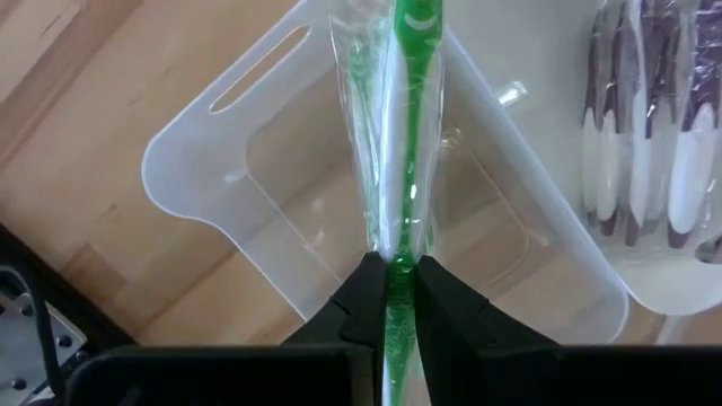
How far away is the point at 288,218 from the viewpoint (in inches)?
9.38

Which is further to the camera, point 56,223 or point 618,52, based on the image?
point 56,223

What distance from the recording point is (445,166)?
0.23 meters

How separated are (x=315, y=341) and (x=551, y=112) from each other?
0.682 feet

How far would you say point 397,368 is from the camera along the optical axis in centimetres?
10.7

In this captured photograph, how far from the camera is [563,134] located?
215 mm

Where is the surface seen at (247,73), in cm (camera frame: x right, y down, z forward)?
(-6.8, -7.8, 21.4)

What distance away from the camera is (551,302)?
0.25m

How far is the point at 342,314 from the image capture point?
0.07m

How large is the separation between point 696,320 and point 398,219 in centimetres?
27.8

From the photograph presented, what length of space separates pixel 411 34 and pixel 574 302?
23.9 centimetres

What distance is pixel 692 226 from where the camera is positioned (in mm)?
174

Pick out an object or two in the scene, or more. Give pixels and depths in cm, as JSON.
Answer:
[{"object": "green toothbrush", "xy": [403, 134], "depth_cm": 8.6}]

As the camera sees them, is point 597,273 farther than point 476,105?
Yes

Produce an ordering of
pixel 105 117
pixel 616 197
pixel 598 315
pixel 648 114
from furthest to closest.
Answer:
pixel 598 315 → pixel 105 117 → pixel 616 197 → pixel 648 114

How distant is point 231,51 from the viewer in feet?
0.70

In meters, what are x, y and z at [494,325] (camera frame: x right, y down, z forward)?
(0.023, 0.021, 0.065)

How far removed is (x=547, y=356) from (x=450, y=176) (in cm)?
19.4
